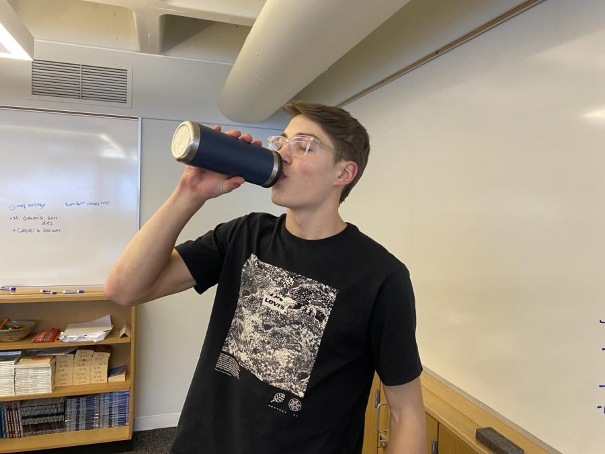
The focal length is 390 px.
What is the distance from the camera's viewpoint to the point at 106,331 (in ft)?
8.59

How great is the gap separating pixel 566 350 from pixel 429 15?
1.36m

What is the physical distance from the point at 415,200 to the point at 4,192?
103 inches

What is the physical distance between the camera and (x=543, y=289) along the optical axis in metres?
1.10

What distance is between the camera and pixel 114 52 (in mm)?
2686

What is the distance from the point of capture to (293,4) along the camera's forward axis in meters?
1.23

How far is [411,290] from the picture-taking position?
0.98m

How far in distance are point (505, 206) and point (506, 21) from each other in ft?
1.94

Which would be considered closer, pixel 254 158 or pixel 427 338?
pixel 254 158

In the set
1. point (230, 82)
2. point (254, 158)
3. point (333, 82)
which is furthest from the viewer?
point (333, 82)

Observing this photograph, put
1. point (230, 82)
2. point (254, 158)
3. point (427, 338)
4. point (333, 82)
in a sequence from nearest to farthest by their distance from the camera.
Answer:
point (254, 158)
point (427, 338)
point (230, 82)
point (333, 82)

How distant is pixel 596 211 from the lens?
0.97 m

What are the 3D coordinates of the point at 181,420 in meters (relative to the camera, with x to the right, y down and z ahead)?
(-0.31, 0.50, 1.01)

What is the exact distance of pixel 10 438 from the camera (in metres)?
2.50

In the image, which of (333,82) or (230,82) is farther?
(333,82)

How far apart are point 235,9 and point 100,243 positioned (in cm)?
181

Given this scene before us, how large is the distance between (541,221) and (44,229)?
2.89 metres

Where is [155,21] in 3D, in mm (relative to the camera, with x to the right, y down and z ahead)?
(-798, -1114, 2141)

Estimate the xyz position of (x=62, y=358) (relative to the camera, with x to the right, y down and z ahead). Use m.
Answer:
(-1.57, 0.86, 2.57)

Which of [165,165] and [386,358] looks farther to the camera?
[165,165]

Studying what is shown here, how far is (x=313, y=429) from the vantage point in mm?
919

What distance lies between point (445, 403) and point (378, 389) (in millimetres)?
333

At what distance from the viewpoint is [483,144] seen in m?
1.34
